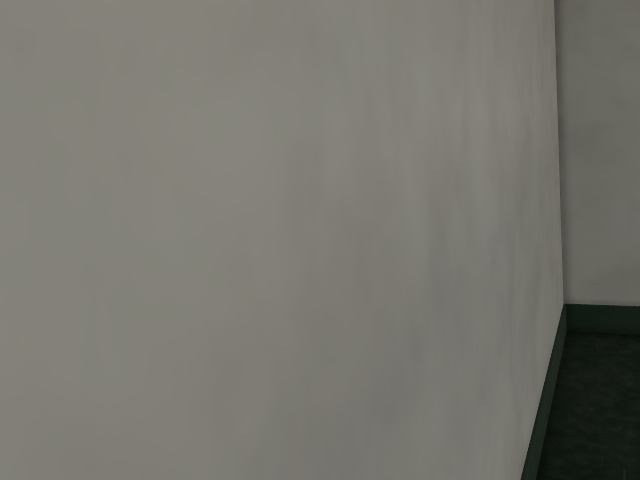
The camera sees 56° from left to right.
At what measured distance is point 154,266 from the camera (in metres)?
0.325

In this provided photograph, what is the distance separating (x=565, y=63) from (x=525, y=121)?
90.7 centimetres

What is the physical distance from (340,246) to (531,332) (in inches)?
49.82

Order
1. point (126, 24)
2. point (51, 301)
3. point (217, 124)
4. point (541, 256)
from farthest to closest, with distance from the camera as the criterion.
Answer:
point (541, 256) → point (217, 124) → point (126, 24) → point (51, 301)

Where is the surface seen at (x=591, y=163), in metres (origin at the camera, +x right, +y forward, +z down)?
(1.051, 2.354, -0.296)

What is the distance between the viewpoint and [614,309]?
2441mm

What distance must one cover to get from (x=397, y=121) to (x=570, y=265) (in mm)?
2046

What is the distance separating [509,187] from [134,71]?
3.789 ft

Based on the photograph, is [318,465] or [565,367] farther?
[565,367]

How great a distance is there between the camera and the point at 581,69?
228.8cm

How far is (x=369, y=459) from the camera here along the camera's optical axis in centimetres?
59.6

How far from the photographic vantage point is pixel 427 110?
783 millimetres

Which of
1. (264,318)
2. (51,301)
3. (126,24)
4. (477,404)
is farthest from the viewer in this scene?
(477,404)

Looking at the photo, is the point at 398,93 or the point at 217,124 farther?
the point at 398,93

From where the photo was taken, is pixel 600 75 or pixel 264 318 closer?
pixel 264 318

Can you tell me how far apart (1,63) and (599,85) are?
2399 millimetres

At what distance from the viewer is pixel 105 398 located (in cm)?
29.3

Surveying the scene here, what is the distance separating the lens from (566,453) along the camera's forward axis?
172.9 cm

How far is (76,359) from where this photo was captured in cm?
27.8

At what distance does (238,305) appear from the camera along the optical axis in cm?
39.5

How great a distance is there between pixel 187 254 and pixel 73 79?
0.376 feet

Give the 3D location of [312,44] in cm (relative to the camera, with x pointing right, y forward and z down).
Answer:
(-0.6, 49.3, -15.8)

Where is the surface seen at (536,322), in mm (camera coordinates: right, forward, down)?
(621, 1745, 237)
